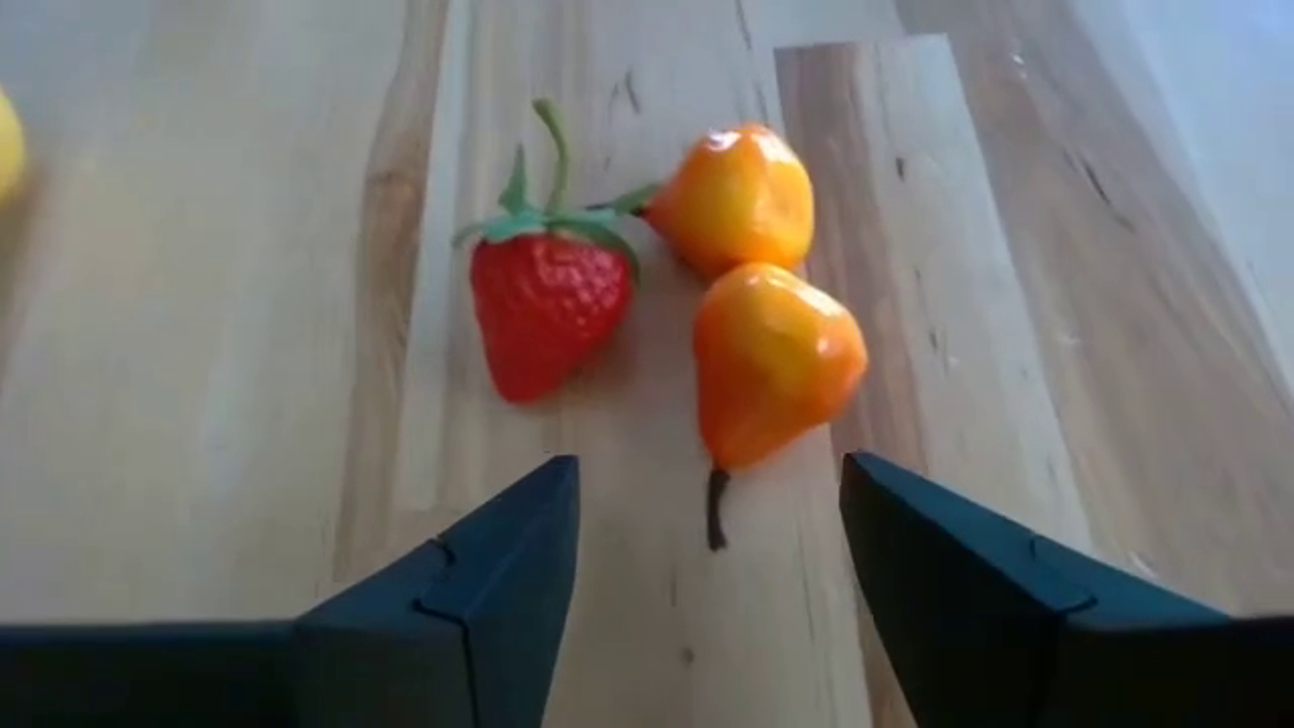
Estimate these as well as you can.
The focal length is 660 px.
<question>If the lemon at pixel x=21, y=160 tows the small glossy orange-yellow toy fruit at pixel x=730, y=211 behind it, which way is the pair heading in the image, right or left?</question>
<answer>left</answer>
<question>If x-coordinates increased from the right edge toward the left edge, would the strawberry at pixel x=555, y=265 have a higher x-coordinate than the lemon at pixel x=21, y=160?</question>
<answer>no</answer>
